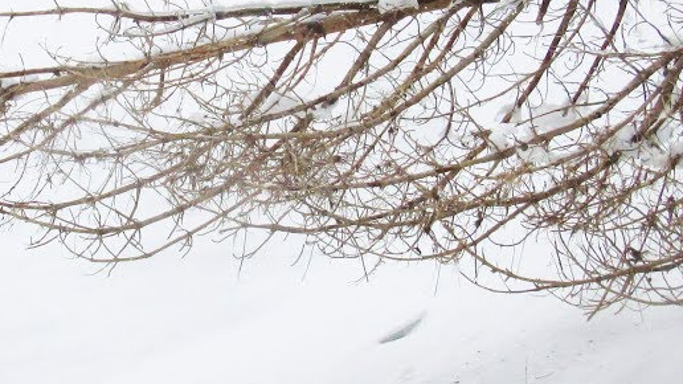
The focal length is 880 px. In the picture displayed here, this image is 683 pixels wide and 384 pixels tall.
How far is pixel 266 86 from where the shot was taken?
3746 millimetres

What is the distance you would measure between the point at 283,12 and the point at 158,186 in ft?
3.17

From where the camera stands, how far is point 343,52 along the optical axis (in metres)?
15.6

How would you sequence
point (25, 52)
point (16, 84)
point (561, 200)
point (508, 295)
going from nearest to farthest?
point (16, 84), point (561, 200), point (508, 295), point (25, 52)

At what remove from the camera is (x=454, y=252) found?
400cm

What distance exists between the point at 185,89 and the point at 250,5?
0.44 metres

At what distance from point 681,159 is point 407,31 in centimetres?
119

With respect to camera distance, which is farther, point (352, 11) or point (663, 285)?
point (663, 285)

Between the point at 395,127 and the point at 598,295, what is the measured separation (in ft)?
6.06

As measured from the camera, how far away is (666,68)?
12.1 ft

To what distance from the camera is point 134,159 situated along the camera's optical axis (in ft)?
12.3

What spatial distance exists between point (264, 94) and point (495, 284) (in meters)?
4.04

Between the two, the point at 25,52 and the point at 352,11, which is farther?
the point at 25,52

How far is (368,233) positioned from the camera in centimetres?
400

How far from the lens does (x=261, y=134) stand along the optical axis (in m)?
3.68

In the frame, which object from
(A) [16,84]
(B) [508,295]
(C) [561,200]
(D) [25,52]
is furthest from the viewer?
(D) [25,52]

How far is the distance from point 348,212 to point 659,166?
1267mm

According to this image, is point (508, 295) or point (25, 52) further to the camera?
point (25, 52)

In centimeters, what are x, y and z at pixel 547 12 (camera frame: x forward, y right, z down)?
(388, 84, -75)

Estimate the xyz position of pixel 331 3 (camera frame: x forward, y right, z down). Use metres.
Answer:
(3.62, -0.04, -0.77)

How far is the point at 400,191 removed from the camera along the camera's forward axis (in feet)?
12.9

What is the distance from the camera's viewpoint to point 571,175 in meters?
3.90

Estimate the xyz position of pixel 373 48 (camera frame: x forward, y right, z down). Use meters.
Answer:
(3.69, 0.13, -0.59)
